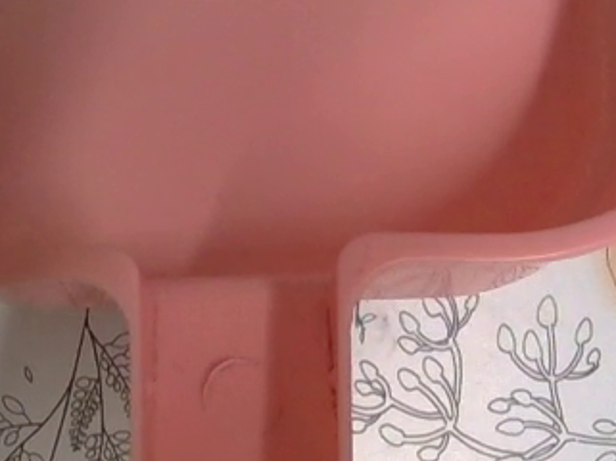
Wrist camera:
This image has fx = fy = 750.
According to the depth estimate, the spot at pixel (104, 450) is 139 mm from the camera.
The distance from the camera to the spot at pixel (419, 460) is 146 mm.
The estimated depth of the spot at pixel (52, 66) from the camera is 130 mm.
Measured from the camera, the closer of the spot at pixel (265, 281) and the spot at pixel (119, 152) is the spot at pixel (265, 281).
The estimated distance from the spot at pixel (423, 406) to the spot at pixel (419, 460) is 11 mm.
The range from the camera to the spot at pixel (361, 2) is 136 mm.
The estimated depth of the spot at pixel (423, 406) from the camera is 147 mm.
